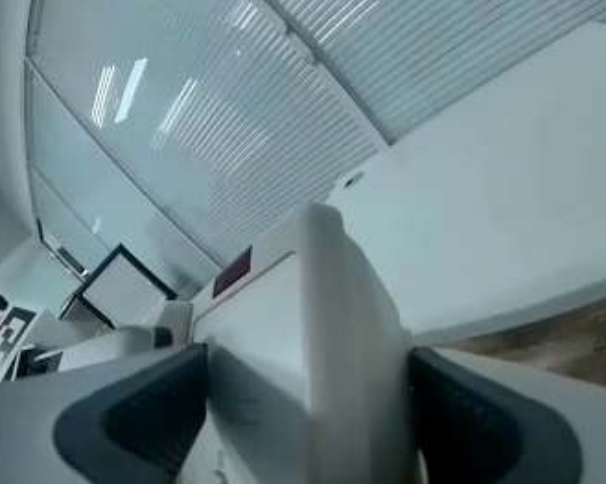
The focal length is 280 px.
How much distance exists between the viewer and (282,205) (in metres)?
1.06

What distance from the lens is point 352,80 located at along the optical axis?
67.9 cm

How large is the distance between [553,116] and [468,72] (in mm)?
348

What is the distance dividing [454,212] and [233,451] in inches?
14.87

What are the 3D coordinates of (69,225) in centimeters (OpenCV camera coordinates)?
(-219.8, -9.6, 215.9)

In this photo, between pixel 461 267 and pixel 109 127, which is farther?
pixel 109 127

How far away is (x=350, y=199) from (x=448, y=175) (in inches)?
10.83

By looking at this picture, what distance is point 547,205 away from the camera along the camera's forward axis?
24.4 cm

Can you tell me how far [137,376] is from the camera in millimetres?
72

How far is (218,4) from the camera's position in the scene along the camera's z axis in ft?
2.01

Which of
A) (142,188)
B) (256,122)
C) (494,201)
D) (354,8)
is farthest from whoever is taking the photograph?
(142,188)

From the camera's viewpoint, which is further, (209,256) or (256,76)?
(209,256)

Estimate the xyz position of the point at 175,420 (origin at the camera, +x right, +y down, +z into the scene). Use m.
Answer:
(-0.043, 0.063, 0.085)

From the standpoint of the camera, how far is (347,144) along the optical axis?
31.48 inches

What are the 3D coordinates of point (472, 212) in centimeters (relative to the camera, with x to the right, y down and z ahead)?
(22.3, -3.4, 33.2)

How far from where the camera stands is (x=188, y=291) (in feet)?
6.32

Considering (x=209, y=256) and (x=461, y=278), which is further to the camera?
(x=209, y=256)

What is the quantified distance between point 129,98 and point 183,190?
47.0 centimetres

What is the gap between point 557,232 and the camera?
217 mm

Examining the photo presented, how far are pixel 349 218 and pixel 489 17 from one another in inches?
23.49

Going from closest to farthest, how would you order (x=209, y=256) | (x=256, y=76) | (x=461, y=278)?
(x=461, y=278) < (x=256, y=76) < (x=209, y=256)

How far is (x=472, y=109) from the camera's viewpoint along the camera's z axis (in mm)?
530

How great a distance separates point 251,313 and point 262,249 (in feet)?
0.08
